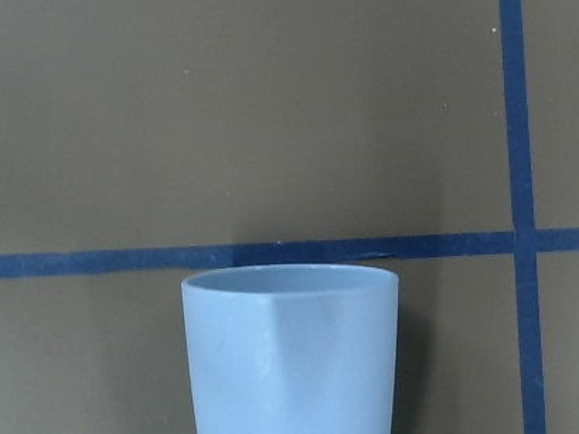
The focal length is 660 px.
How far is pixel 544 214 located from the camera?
282mm

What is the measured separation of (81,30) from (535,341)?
23.2 centimetres

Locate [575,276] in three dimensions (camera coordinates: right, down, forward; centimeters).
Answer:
(12.3, 2.6, 28.1)

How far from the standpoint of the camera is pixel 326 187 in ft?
0.913

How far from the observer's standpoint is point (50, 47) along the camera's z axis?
0.277 m

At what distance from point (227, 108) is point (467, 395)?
0.520ft

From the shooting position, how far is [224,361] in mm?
216

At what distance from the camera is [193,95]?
0.278 m

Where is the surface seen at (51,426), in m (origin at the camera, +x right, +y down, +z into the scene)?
(-0.098, 0.086, 0.267)

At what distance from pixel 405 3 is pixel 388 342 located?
14.7 cm

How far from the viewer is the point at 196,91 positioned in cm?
27.8

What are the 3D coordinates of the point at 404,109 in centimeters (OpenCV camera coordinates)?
(4.9, -4.5, 28.2)

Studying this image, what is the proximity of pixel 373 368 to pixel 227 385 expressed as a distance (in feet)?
0.162

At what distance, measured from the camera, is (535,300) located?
279 mm

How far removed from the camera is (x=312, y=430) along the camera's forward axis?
213mm

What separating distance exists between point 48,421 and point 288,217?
5.13 inches

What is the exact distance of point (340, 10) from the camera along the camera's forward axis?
283mm

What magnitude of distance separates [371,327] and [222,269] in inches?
3.11
